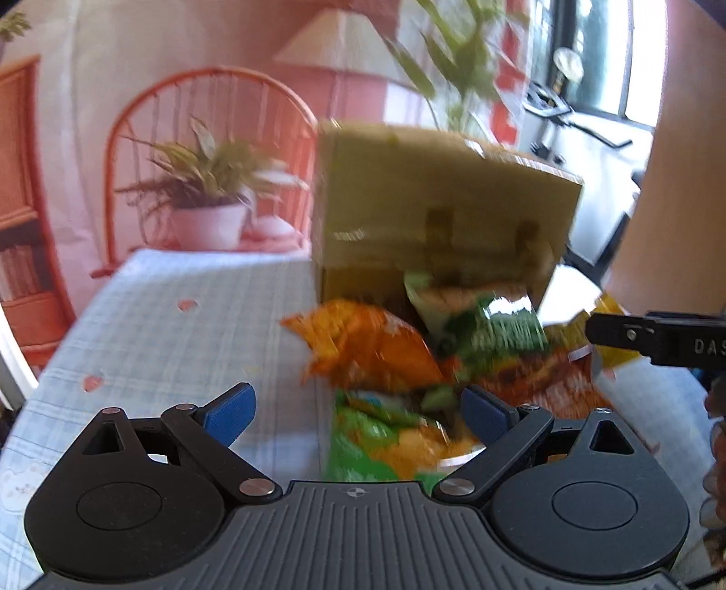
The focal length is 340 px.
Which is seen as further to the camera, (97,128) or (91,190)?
(91,190)

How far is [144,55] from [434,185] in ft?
1.612

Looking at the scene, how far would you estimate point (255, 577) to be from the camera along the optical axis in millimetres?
37

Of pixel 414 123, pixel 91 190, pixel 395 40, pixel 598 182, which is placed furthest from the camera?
pixel 598 182

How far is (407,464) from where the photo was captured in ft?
0.568

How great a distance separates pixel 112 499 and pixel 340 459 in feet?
0.492

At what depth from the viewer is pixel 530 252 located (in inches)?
13.76

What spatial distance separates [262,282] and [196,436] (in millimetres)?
385

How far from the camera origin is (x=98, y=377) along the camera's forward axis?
26.3cm

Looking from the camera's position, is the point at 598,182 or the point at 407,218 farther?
the point at 598,182

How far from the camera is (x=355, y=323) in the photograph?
26.3 cm

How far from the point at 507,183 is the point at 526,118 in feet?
5.349

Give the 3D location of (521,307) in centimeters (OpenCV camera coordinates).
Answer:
(15.6, 0.3, 29.4)

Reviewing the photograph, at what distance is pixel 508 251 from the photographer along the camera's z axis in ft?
1.124

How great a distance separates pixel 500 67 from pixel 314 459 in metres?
0.830

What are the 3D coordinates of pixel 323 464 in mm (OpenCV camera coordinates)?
(-24, 120, 236)

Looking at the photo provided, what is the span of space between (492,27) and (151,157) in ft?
2.437

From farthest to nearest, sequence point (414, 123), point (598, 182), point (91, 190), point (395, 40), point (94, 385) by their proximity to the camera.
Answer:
1. point (598, 182)
2. point (414, 123)
3. point (395, 40)
4. point (91, 190)
5. point (94, 385)

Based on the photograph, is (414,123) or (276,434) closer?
(276,434)

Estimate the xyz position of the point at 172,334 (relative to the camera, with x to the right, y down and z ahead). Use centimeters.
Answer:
(-20.1, 3.2, 33.5)

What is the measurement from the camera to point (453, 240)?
32.5 cm

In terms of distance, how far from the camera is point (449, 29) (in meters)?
0.503

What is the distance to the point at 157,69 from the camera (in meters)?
0.367
